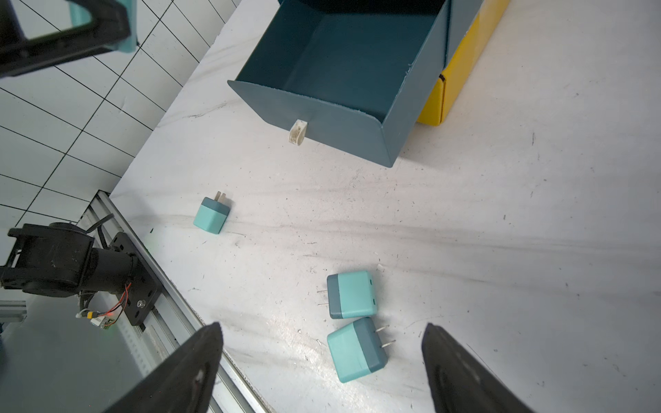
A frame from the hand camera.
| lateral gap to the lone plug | left 17.2 cm |
